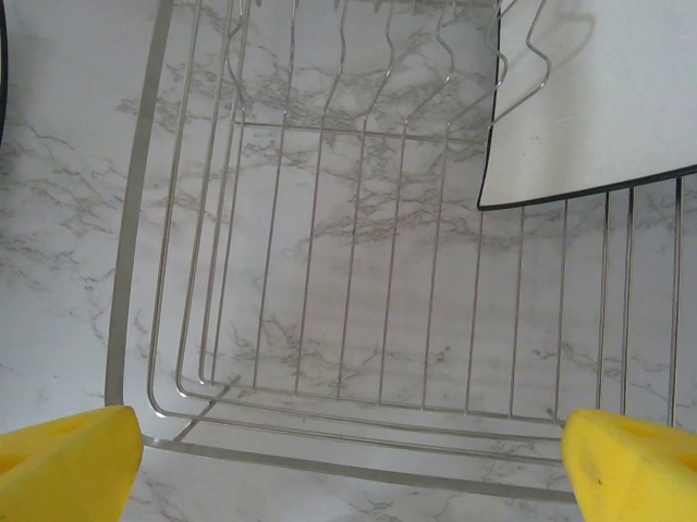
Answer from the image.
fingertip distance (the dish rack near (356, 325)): 23.6 centimeters
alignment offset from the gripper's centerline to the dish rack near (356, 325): right: 0.4 centimeters, then down: 10.8 centimeters
